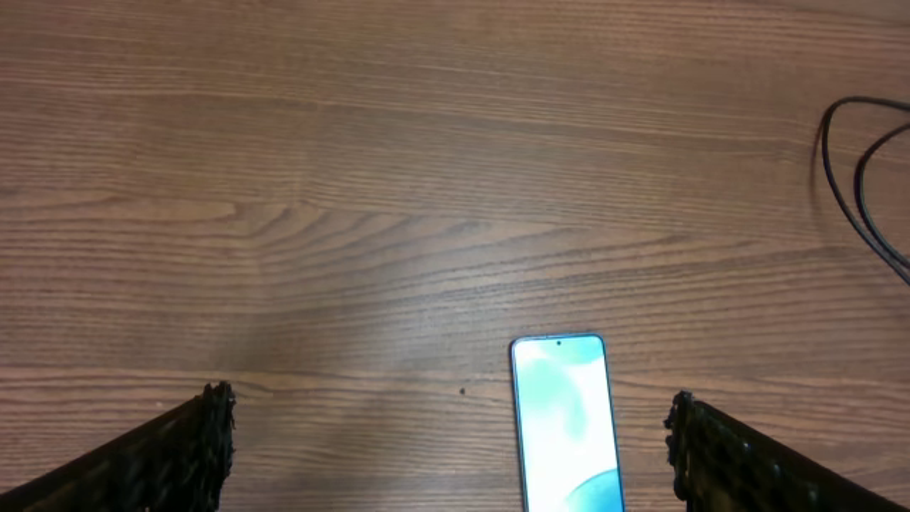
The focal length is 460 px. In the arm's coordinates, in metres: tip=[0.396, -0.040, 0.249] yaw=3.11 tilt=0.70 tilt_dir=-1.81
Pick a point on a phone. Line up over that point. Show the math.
Phone: at (565, 428)
Going straight down, the gripper lands at: (394, 379)
Gap right in the picture ≈ 0.127 m
Gap up in the picture ≈ -0.035 m
Picture right, in the arm's axes = (cos(yaw), sin(yaw)) = (cos(3.11), sin(3.11)) = (-1.000, 0.032)
Picture up, in the arm's axes = (-sin(yaw), cos(yaw)) = (-0.032, -1.000)
Move = gap right × picture right + gap up × picture up = 0.127 × (-1.000, 0.032) + (-0.035) × (-0.032, -1.000) = (-0.126, 0.039) m
New position = tip + move = (0.396, -0.040) + (-0.126, 0.039) = (0.270, -0.001) m
Length of the move = √((-0.126)² + 0.039²) = 0.132 m
Lined up before the move (within 0.02 m)? 0.132 ≥ 0.02, so no
